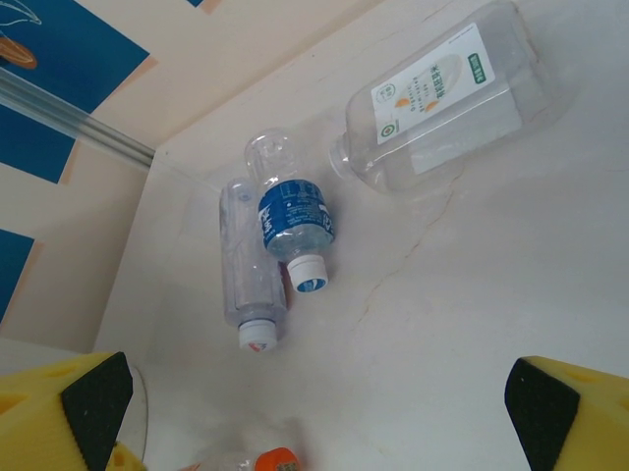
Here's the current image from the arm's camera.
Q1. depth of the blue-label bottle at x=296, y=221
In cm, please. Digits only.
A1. 31.7

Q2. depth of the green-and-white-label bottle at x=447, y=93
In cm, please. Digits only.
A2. 25.5

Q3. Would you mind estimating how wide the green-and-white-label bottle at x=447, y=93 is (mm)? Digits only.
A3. 89

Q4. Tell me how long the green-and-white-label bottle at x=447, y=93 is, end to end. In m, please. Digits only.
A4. 0.154

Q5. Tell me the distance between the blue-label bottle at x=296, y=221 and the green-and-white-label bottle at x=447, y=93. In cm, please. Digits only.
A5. 14.6

